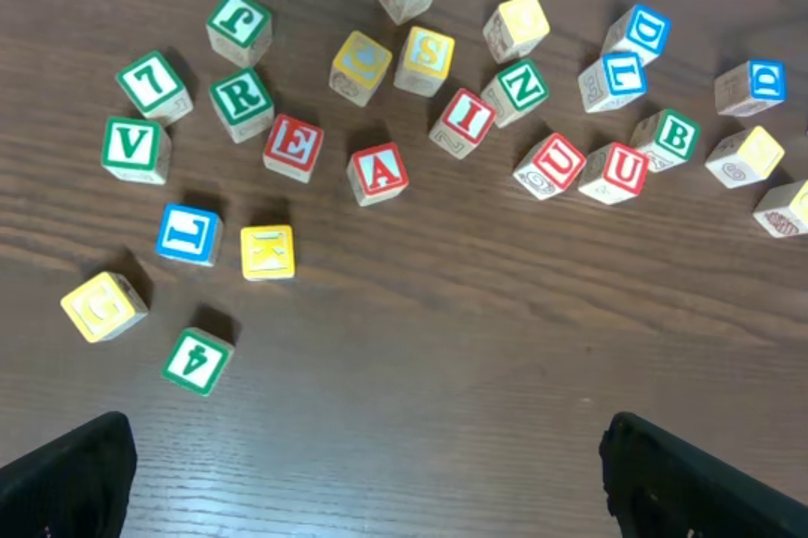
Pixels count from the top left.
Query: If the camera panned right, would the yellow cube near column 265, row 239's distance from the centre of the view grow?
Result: Yes
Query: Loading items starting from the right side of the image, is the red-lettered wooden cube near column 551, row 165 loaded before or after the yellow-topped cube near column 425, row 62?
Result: Before
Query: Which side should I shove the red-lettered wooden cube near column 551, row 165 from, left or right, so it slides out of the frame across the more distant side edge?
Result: Right
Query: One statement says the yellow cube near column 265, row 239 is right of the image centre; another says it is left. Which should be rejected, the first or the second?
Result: The first
